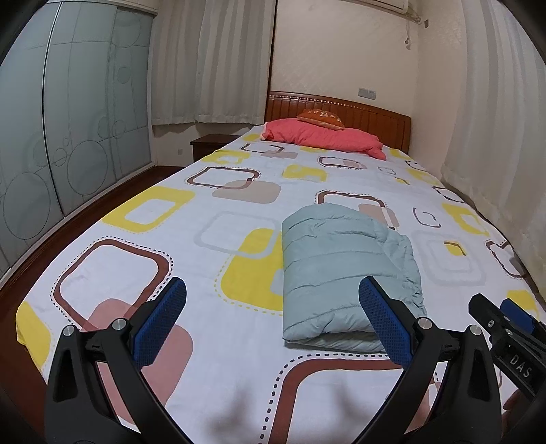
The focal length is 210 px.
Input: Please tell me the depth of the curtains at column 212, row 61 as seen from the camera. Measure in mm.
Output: 1481
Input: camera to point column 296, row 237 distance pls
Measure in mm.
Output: 373
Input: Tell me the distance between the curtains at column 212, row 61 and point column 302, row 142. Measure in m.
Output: 1.215
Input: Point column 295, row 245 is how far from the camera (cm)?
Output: 35.7
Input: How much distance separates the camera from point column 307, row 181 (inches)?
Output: 29.9
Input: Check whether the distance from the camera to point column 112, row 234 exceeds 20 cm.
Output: Yep
